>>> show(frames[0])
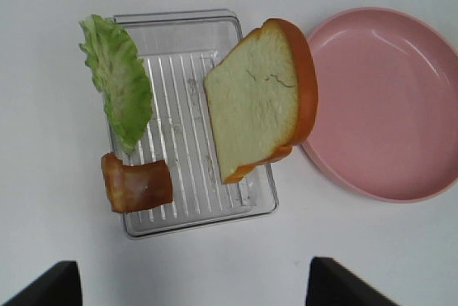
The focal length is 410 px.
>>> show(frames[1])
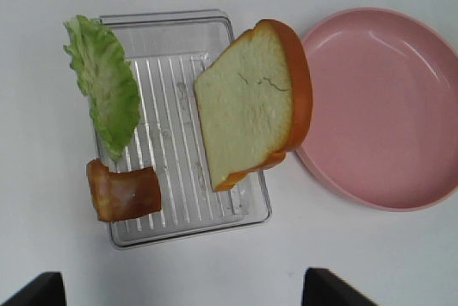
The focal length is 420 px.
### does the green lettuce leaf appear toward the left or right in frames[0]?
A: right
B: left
B

